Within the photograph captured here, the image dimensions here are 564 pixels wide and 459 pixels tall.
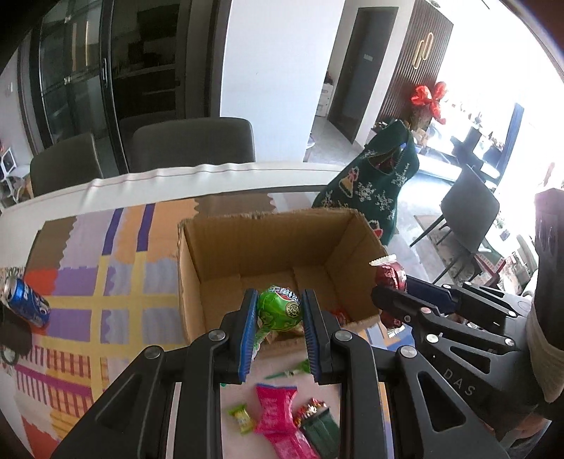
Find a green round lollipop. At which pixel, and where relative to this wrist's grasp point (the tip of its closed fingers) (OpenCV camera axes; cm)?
(279, 308), offset (0.0, 0.0, -2.5)

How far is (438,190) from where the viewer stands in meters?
2.343

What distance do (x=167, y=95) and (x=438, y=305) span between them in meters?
3.351

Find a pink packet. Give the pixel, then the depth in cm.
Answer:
(279, 417), 21.2 cm

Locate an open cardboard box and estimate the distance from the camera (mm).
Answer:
[268,244], 298 mm

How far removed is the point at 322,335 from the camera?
7.7cm

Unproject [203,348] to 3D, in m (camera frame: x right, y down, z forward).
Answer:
(-0.027, 0.038, 0.067)

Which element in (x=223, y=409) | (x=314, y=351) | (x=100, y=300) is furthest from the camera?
(x=100, y=300)

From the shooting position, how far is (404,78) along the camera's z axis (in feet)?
5.229

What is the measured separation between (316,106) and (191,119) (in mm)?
969

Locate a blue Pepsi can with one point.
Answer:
(28, 302)

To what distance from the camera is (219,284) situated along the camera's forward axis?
336 mm

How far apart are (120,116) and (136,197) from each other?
10.384 feet

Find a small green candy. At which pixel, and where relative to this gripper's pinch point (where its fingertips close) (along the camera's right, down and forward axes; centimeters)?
(241, 418), offset (-4.9, 20.2, 8.2)

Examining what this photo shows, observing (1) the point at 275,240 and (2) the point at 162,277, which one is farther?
(2) the point at 162,277

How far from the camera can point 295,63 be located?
926 millimetres

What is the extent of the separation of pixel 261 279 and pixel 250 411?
0.215 meters

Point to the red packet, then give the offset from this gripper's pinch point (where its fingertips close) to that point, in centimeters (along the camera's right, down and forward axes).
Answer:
[390,274], offset (8.1, -1.0, 1.1)

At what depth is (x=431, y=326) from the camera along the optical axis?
0.094 metres

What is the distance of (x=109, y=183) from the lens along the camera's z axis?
460 mm

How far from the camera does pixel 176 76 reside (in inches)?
39.46

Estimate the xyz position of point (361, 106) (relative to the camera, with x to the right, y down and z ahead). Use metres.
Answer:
(1.149, -1.870, 2.463)

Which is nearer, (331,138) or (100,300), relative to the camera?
(100,300)
